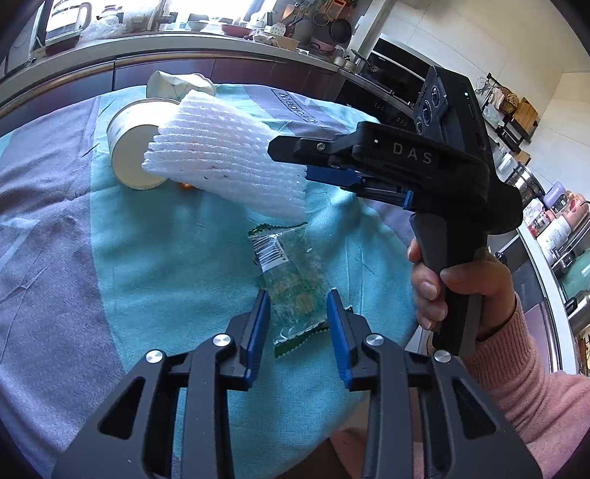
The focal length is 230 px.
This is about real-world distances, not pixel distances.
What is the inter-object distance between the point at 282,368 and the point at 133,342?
0.259 ft

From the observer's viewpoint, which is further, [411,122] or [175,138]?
[411,122]

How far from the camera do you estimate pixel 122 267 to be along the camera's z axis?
10.5 centimetres

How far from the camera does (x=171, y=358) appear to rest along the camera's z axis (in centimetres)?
6.8

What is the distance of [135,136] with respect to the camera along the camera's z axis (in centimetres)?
11.2

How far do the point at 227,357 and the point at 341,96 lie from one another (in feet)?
5.437

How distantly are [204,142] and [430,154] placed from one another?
0.125 meters

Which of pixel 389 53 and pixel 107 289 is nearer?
pixel 107 289

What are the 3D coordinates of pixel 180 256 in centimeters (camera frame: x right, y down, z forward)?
(-6.9, 1.0, 12.6)

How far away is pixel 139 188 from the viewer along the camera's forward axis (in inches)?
5.53

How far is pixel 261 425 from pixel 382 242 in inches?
7.21

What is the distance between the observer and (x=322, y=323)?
128 mm

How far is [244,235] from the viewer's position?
15.5 centimetres

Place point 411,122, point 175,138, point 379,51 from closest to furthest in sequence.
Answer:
point 175,138, point 411,122, point 379,51

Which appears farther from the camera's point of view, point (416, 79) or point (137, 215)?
point (416, 79)

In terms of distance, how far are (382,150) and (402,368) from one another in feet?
0.301

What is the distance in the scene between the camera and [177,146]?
114 mm

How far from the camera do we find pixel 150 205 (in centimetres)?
13.8

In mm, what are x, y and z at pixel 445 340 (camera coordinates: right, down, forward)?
(102, 69, 120)

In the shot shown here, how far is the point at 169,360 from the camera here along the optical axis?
0.217 ft

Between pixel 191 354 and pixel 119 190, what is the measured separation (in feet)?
0.453

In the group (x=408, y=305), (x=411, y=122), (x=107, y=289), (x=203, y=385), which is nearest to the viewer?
(x=203, y=385)

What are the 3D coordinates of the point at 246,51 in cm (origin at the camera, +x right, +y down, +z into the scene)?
(-17.5, -66.8, 59.7)
